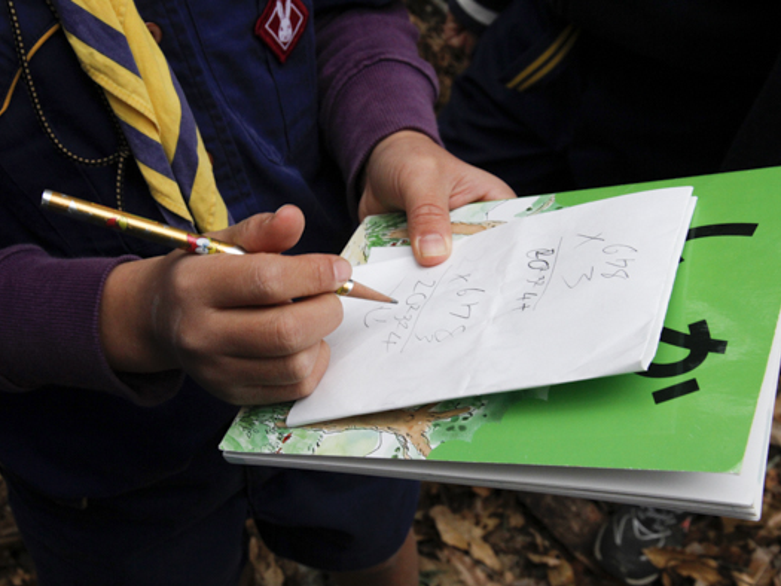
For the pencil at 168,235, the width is 0.6 centimetres.
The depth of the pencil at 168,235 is 28.7 centimetres.
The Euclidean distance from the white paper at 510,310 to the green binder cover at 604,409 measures 6.5 centimetres.
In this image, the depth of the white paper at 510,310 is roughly 31.0 centimetres.
